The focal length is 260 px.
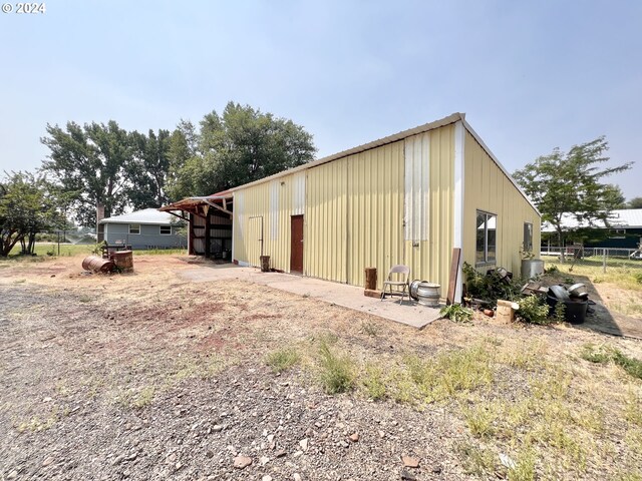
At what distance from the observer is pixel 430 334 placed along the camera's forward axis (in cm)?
418

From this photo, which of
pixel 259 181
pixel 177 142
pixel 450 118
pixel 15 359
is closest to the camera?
pixel 15 359

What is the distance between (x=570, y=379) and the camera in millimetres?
2812

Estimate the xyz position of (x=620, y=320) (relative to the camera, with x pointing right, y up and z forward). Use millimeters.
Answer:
(5886, -1568, 5180)

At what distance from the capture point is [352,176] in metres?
7.80

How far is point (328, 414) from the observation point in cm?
223

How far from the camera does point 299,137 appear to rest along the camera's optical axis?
88.2ft

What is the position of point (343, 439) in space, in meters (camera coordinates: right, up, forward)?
(0.17, -1.47, 1.95)

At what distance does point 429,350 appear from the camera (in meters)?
3.57

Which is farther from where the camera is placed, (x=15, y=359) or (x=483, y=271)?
(x=483, y=271)

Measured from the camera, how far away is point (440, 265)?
5906 mm

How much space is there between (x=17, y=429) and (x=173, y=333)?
2.06 meters

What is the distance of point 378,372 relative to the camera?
2865 mm

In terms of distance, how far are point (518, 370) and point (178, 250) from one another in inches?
972

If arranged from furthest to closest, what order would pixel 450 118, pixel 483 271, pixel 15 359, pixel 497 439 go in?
pixel 483 271 > pixel 450 118 > pixel 15 359 > pixel 497 439

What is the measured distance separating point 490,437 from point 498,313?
3559 millimetres

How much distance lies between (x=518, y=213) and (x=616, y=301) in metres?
4.56

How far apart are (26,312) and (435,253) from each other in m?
8.30

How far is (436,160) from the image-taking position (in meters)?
6.00

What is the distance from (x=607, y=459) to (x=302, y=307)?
4.46 m

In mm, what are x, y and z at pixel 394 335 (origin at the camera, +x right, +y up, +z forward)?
(1148, -1476, 4102)

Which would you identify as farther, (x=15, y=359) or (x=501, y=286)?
(x=501, y=286)

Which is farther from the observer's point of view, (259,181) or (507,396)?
(259,181)
